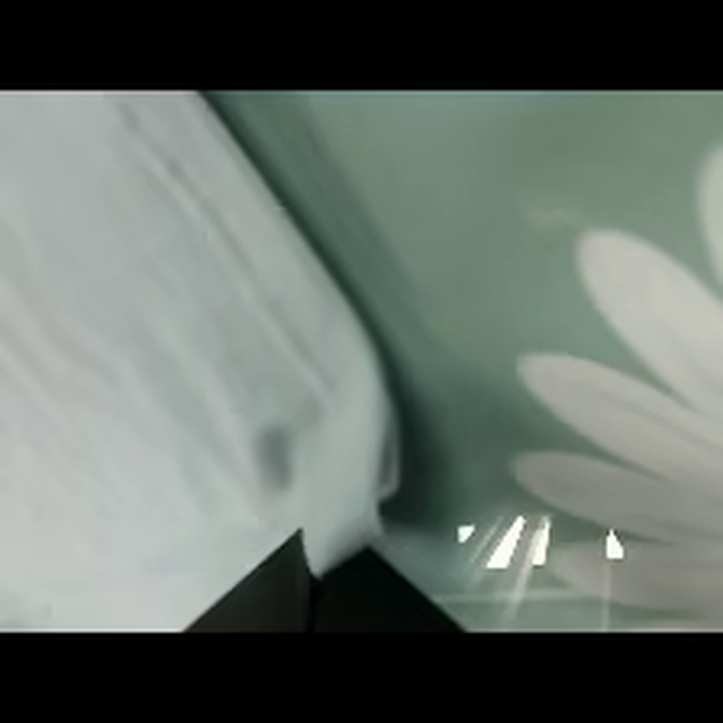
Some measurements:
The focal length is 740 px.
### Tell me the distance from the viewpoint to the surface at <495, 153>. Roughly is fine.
Approximately 0.11 meters.

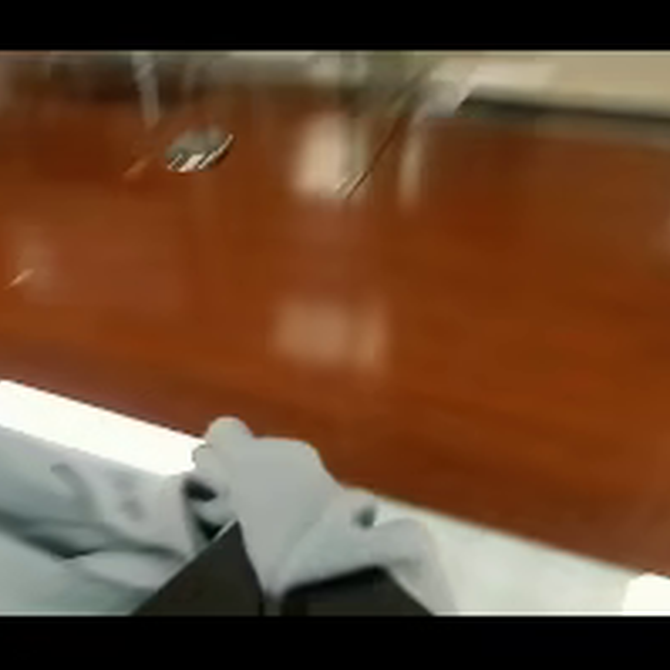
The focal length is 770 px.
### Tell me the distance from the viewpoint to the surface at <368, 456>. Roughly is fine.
Approximately 0.88 meters.

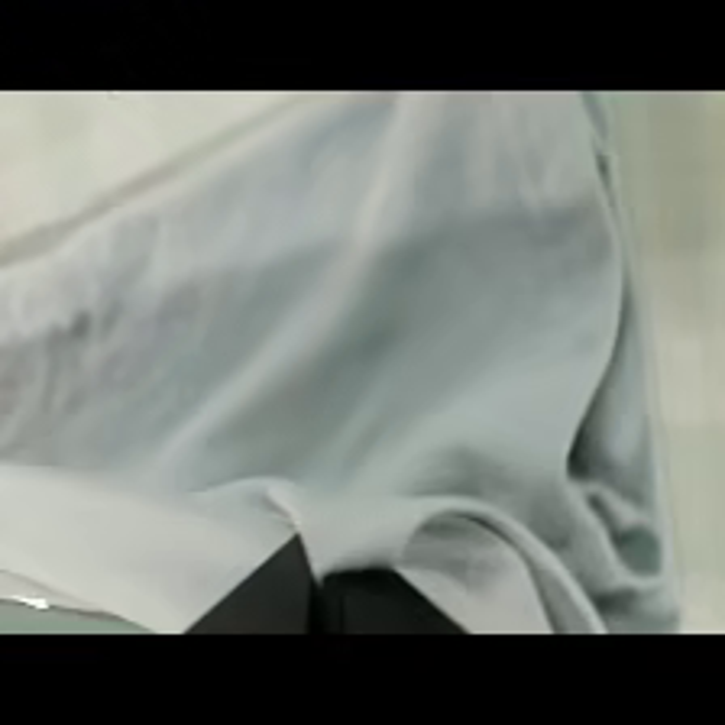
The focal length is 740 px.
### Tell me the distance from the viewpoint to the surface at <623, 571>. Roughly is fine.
Approximately 0.20 meters.

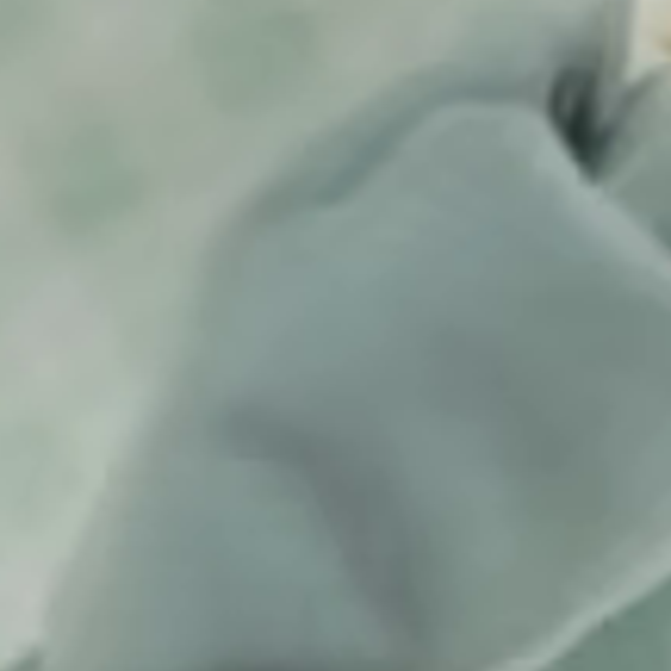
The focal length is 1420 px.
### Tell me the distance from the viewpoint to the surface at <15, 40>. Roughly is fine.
Approximately 0.55 meters.

